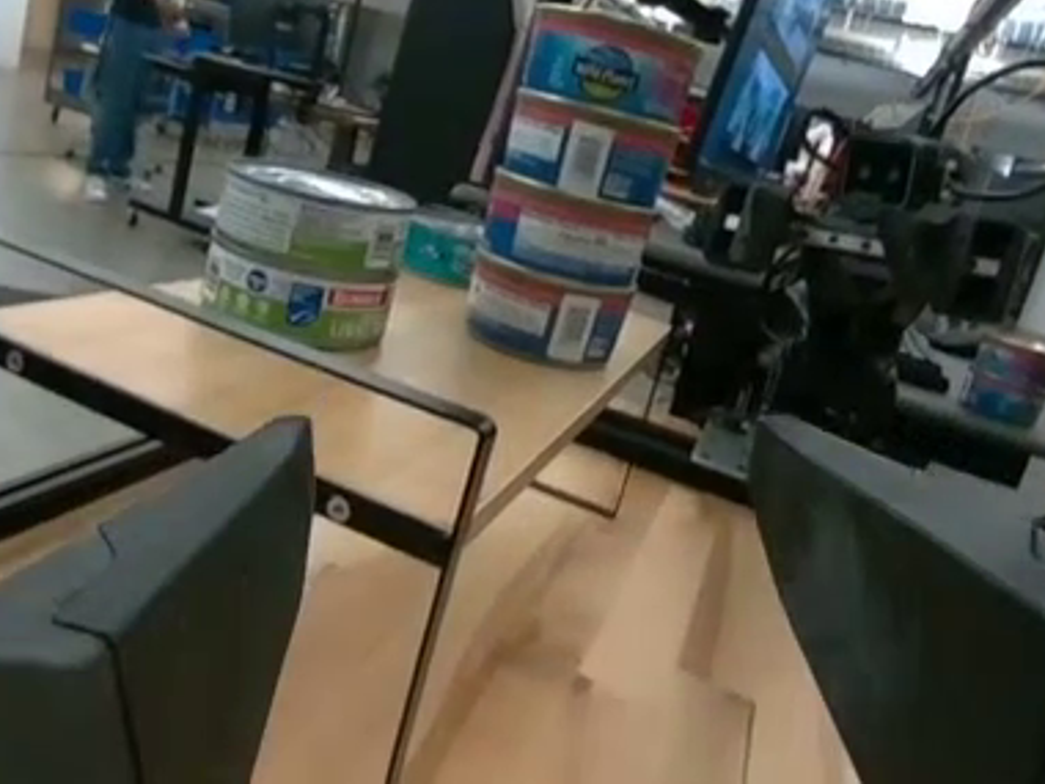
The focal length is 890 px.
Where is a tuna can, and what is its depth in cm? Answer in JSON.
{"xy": [609, 64], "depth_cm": 40.3}
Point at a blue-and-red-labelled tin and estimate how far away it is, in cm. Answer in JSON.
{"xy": [587, 149], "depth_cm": 40.9}
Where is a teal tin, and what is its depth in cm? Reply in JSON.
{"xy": [444, 232], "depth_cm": 56.4}
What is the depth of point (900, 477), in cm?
8.4
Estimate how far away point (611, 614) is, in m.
0.510
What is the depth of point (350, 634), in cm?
43.3
